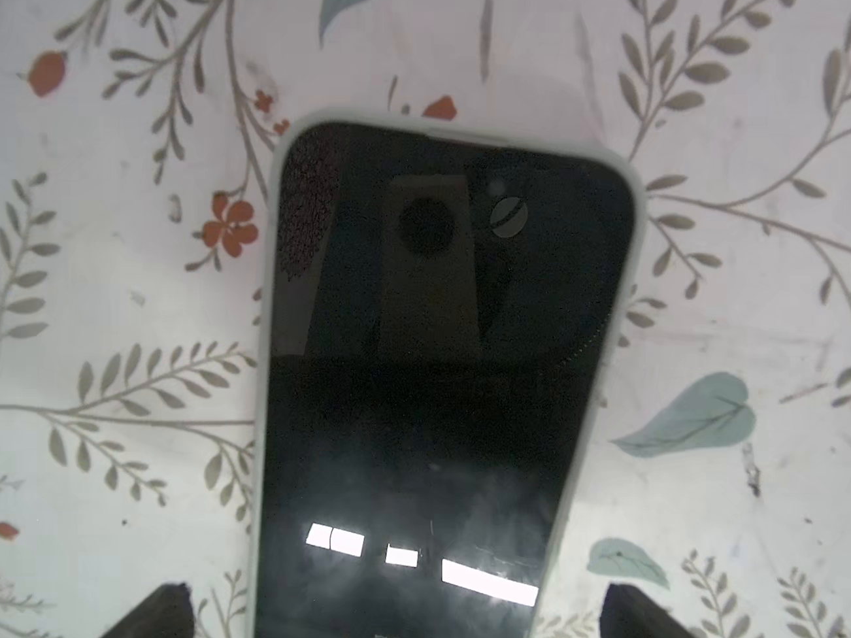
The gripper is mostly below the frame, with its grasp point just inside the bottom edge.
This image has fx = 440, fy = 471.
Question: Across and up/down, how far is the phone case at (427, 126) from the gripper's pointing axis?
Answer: 0.008 m right and 0.087 m up.

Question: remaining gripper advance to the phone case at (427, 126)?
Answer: ~0.045 m.

